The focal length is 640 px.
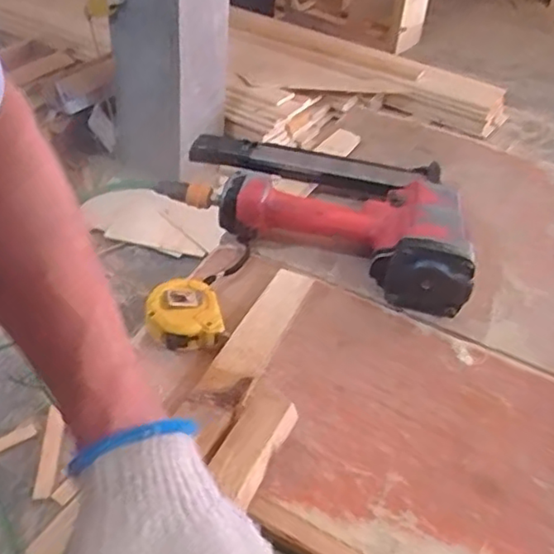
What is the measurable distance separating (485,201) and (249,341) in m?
0.375

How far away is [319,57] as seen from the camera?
2.390 metres

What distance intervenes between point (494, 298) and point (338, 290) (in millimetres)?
159

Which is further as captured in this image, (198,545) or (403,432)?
(403,432)

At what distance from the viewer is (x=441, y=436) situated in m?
0.528

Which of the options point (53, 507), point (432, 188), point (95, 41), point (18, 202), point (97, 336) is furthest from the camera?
point (95, 41)

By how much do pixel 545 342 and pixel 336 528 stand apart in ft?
0.972

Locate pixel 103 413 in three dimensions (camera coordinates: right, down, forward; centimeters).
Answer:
(-8.0, 6.3, 29.4)

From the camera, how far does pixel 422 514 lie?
47.5 centimetres

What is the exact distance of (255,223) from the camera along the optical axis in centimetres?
67.4

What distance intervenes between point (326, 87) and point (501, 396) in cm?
185.2

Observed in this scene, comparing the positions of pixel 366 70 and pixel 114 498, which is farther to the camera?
pixel 366 70

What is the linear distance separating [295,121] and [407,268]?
1.807 m

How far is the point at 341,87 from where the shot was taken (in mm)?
2233

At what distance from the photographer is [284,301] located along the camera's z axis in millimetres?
602

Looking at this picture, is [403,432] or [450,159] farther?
[450,159]

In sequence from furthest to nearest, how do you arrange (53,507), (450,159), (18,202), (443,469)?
(53,507) > (450,159) > (443,469) > (18,202)

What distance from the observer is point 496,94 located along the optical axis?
7.761 ft

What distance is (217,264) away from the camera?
2.135ft

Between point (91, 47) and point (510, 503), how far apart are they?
1996 millimetres

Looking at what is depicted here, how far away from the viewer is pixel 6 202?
34.7 cm

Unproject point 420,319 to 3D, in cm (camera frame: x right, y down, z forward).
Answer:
(14.1, 4.2, 62.9)

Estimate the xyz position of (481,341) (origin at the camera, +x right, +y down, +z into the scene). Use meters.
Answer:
(0.196, 0.061, 0.616)
